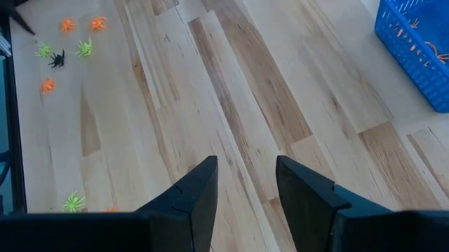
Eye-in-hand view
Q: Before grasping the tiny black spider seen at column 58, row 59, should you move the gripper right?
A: no
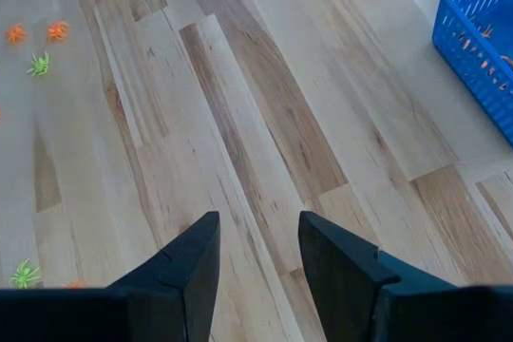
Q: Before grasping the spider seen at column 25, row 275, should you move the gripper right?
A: no
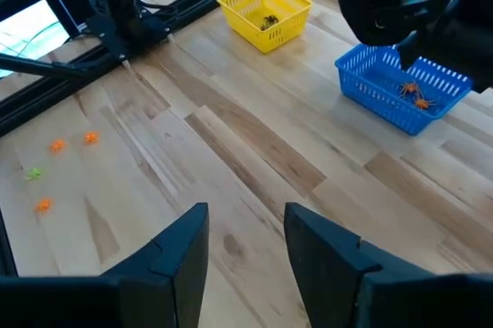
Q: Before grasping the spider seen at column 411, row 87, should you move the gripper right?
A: yes
